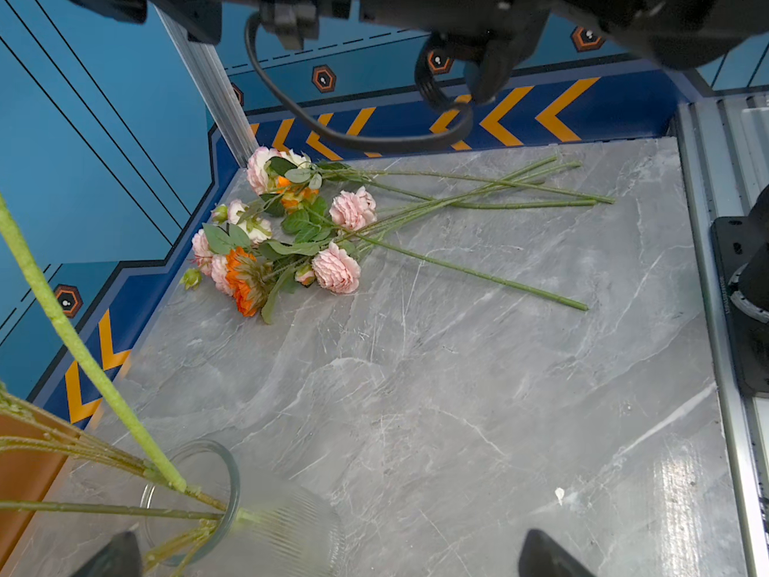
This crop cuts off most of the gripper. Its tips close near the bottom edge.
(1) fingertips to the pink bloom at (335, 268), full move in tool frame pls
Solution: Right 11 mm, down 75 mm, forward 430 mm.
